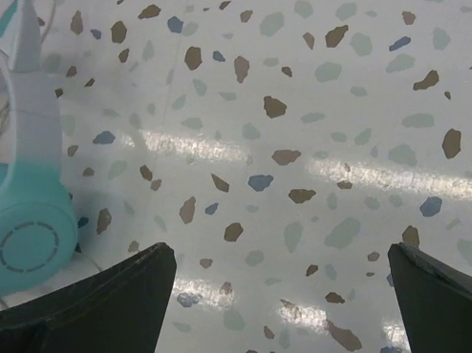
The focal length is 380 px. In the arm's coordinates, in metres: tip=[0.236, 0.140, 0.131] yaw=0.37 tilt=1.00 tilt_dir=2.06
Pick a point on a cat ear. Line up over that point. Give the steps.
Cat ear: at (15, 32)
Spot straight below the gripper: (313, 250)
Offset right in the image ≈ -0.160 m
Offset up in the image ≈ 0.126 m
Image right, in the arm's axes = (cos(yaw), sin(yaw)) = (cos(0.37), sin(0.37)) = (0.932, 0.362)
Image up, in the arm's axes = (-sin(yaw), cos(yaw)) = (-0.362, 0.932)
Move = offset right * image right + offset up * image up = -0.160 * (0.932, 0.362) + 0.126 * (-0.362, 0.932) = (-0.195, 0.060) m
Goal = tip + move = (0.236, 0.140) + (-0.195, 0.060) = (0.041, 0.200) m
Distance to move = sqrt((-0.195)^2 + 0.060^2) = 0.204 m
Lined up before the move (within 0.02 m)? 0.204 >= 0.02, so no
